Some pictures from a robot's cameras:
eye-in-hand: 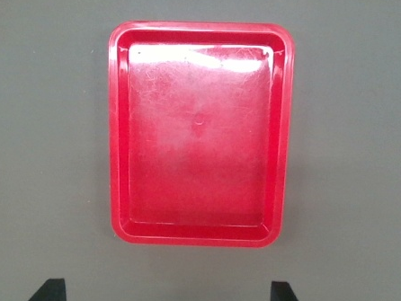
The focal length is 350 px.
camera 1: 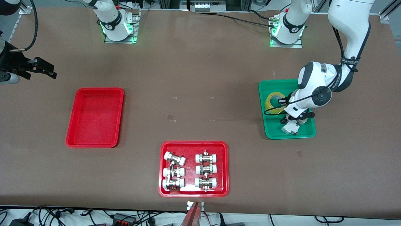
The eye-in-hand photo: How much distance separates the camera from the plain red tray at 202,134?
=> about 0.540 meters
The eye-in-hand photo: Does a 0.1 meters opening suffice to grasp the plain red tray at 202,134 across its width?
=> no
